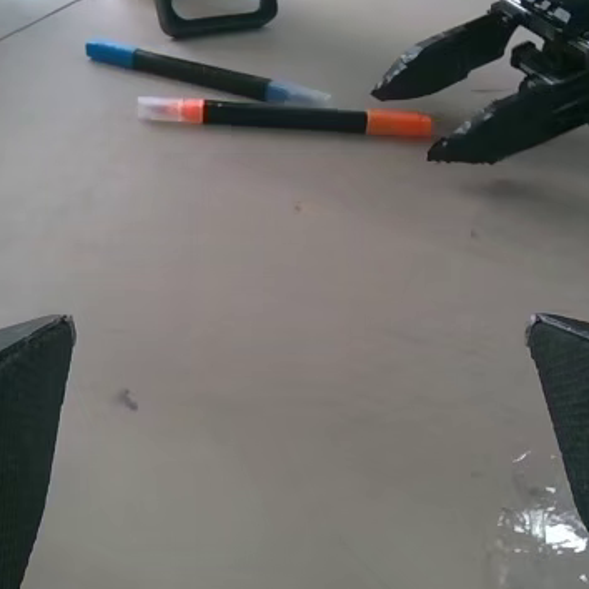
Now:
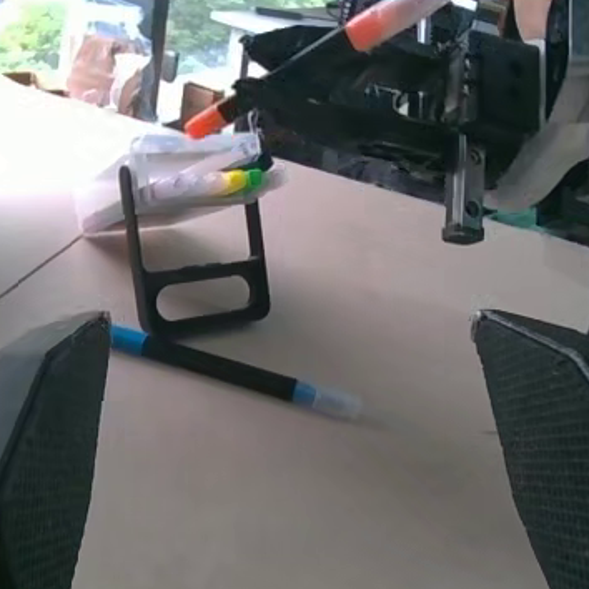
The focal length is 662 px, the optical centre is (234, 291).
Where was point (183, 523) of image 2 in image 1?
[185, 131]
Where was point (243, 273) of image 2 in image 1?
out of view
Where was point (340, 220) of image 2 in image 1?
out of view
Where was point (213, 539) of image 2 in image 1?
[208, 138]
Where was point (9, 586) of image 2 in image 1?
on the gripper
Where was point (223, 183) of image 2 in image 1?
out of view
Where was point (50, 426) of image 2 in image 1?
on the gripper
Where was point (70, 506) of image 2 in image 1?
on the gripper
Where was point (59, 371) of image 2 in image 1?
on the gripper
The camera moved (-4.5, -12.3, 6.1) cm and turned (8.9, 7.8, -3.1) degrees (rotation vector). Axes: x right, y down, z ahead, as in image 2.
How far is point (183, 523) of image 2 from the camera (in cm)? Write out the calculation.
Match in image 1: (185, 131)
Lens distortion: small
Without the rotation = (185, 131) rotated by (-8.9, -7.8, 3.1) degrees = (101, 230)
Shift in y = 230 - 523 = -293 px
Pixels from centre = 230 - 291 = -61 px
Depth = (focal length · move down - pixels from centre · move ahead) / shift = (662 · (-12.3) - (-61) · 6.1) / (-293) = (-8142.6 - (-372.1)) / (-293) = -7770.5 / (-293) = 26.5 cm
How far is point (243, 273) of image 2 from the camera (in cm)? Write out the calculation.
Match in image 1: out of view, so can't triangulate
Depth by eye ≈ 39.0 cm
